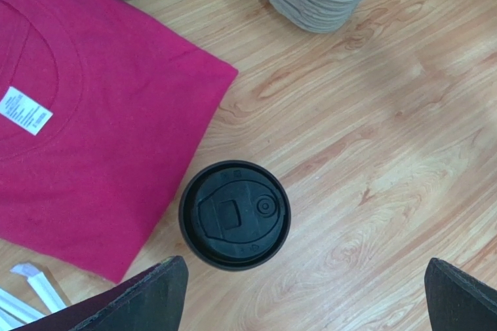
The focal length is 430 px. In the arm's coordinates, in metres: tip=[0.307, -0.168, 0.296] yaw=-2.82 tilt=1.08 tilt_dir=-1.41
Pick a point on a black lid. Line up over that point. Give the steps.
Black lid: pixel (234, 214)
Spot straight below the gripper: (224, 285)
Error right in the picture ≈ -0.005 m (measured in the arm's xy plane; from this camera angle, the point appears right of the landing spot)
Error up in the picture ≈ 0.053 m
Picture right, in the arm's axes = (cos(yaw), sin(yaw)) = (cos(-2.82), sin(-2.82)) = (-0.949, -0.316)
Picture up, in the arm's axes = (-sin(yaw), cos(yaw)) = (0.316, -0.949)
Move = error right × picture right + error up × picture up = -0.005 × (-0.949, -0.316) + 0.053 × (0.316, -0.949) = (0.021, -0.049) m
Target = tip + move = (0.307, -0.168) + (0.021, -0.049) = (0.328, -0.217) m
Distance to move = √(0.021² + (-0.049)²) = 0.053 m
Already lined up (within 0.02 m)? 0.053 ≥ 0.02, so no
